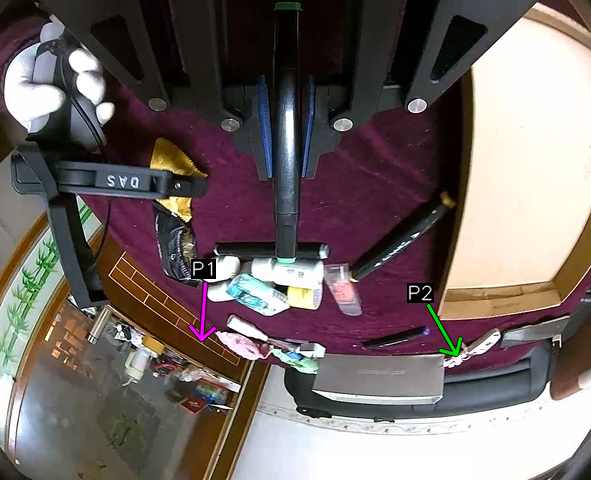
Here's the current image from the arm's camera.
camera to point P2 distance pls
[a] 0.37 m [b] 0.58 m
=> a
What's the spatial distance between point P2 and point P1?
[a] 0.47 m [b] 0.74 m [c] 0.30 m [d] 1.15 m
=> d
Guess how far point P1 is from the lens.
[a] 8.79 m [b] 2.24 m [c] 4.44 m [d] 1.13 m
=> d
